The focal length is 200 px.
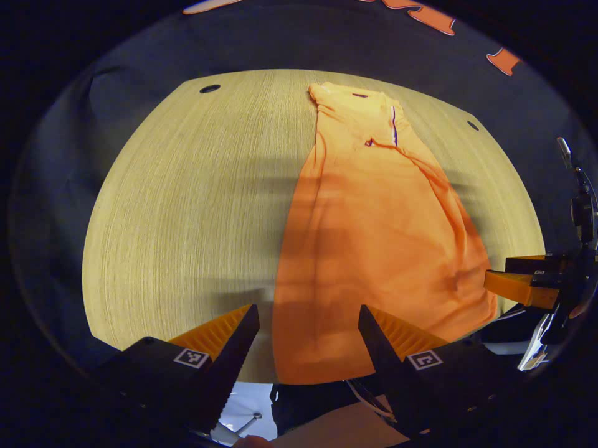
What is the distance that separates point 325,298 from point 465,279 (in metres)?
0.22

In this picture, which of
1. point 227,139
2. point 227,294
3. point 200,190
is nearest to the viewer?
point 227,294

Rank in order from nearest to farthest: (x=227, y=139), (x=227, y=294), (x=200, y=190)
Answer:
(x=227, y=294)
(x=200, y=190)
(x=227, y=139)

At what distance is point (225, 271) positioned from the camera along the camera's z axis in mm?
213

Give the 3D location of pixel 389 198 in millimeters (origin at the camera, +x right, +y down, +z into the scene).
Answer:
(127, -42, 257)

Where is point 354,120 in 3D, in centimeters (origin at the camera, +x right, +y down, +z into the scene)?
(10.5, -23.0, 32.8)

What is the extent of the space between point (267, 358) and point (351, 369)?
98mm

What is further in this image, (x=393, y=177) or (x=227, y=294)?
(x=393, y=177)

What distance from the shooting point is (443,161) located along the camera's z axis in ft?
1.03

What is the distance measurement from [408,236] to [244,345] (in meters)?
0.23

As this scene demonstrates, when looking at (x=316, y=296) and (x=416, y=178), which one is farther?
(x=416, y=178)

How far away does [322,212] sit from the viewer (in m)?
0.24

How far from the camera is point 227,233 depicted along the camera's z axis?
9.13 inches

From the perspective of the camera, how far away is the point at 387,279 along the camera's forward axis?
0.21 m

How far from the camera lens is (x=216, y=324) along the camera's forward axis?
10.9cm

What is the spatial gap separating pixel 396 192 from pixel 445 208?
9.5 centimetres

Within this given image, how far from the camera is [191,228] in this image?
23.1cm

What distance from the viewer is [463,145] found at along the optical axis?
1.175ft

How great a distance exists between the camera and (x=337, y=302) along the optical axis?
20.0cm

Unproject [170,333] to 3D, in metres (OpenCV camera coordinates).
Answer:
(-0.164, 0.153, 0.174)

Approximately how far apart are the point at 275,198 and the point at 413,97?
61.6 cm

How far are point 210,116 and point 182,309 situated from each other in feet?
1.30
